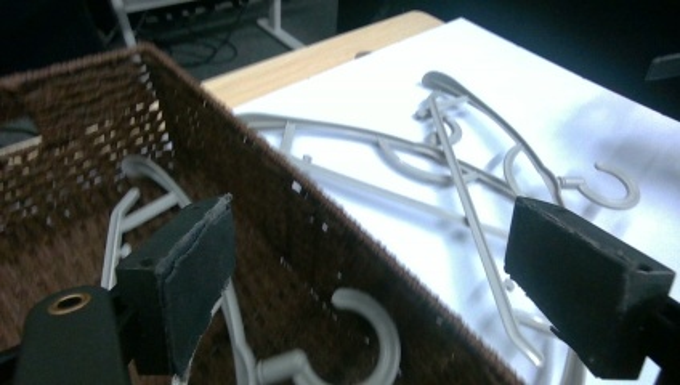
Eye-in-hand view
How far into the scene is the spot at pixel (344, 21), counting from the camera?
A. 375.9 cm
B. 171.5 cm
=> B
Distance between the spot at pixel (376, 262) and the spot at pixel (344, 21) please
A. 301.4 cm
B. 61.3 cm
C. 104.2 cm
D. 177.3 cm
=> D
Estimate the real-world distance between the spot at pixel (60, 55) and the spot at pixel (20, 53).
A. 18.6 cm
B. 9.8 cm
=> B
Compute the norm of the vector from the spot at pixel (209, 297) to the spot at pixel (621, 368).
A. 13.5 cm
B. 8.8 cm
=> B
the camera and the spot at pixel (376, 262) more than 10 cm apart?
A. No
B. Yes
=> B
